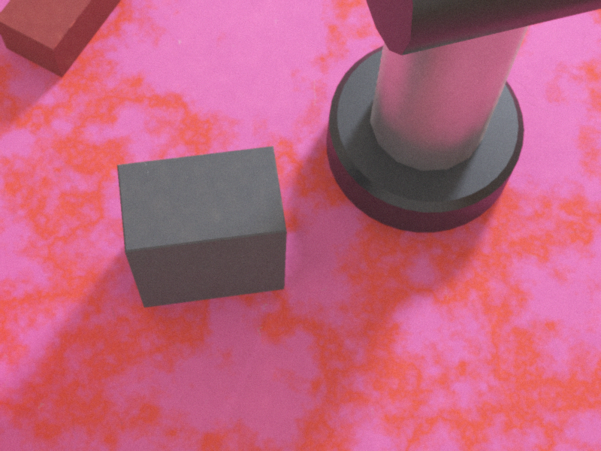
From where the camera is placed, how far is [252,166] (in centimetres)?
48.4

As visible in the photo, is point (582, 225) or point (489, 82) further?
point (582, 225)

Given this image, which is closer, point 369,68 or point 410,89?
point 410,89

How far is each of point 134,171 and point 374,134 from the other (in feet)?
0.428

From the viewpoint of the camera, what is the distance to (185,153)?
575 mm

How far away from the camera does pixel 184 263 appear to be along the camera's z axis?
0.491 metres

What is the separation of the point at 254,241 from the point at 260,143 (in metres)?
0.112

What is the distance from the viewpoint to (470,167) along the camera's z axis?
21.15 inches

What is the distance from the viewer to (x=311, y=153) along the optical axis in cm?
57.7

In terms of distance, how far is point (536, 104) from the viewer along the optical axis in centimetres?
59.2

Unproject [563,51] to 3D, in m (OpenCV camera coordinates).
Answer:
(0.150, -0.099, 0.606)

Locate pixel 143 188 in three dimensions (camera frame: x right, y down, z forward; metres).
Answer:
(-0.071, -0.017, 0.479)

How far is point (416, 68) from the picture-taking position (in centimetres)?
45.6

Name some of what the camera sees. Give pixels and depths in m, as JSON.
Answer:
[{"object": "box", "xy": [203, 225], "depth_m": 0.472}]

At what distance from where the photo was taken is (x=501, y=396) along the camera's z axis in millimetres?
528

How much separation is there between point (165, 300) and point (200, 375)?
41mm
